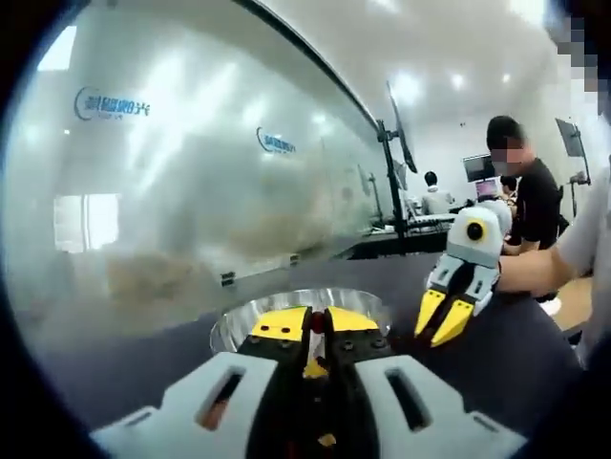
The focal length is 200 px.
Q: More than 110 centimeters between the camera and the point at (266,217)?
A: Nope.
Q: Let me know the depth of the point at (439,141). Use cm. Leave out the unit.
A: 280.3
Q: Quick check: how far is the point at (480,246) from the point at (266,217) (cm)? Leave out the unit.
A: 69.1
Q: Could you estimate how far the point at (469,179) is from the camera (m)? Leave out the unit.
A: 2.275
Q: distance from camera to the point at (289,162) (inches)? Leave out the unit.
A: 35.4
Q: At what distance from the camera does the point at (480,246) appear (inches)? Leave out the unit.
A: 6.9
